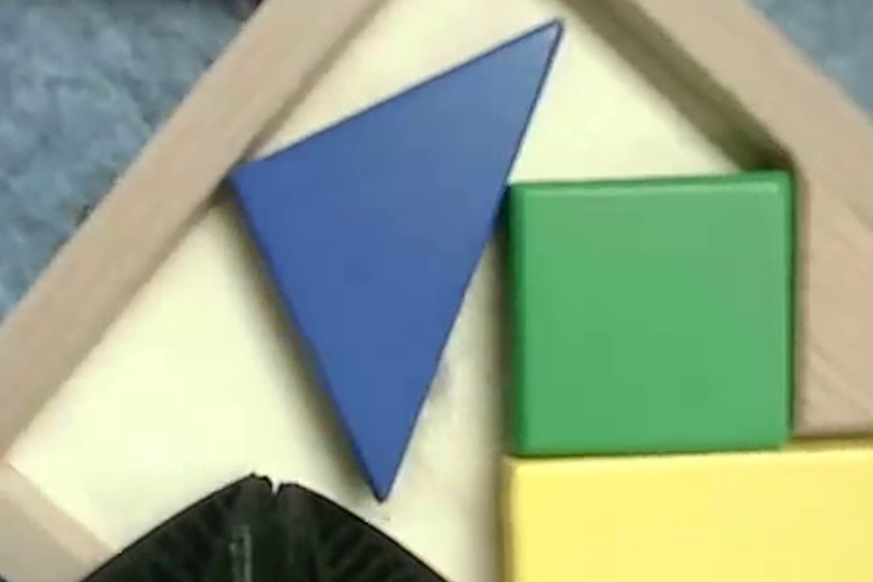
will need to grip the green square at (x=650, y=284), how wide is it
0.035 m.
